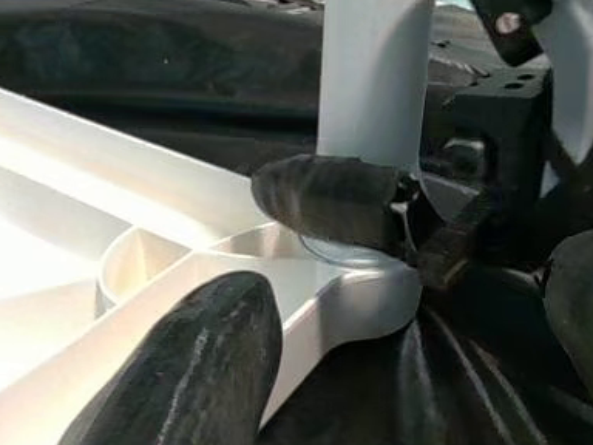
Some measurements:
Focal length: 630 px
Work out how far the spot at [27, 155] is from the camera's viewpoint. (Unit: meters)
0.301 meters.
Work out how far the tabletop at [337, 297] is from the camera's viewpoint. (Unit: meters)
0.207 meters.
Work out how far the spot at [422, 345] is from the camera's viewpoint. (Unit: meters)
0.222 meters.
